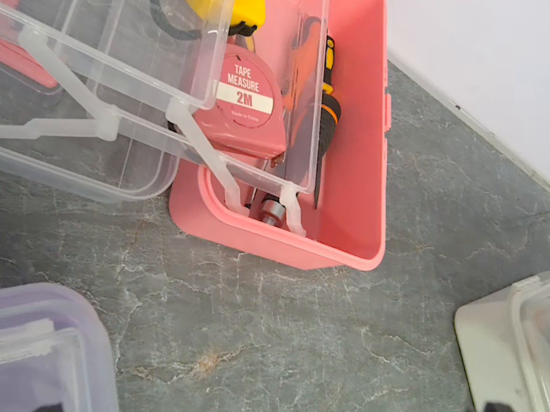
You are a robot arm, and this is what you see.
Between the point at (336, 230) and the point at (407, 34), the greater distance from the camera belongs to the point at (407, 34).
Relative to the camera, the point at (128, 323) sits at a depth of ten inches.
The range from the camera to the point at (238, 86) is nine inches.
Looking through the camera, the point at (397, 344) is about sixteen inches away.
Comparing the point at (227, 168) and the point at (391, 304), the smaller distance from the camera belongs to the point at (227, 168).
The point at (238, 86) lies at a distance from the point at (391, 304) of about eleven inches.
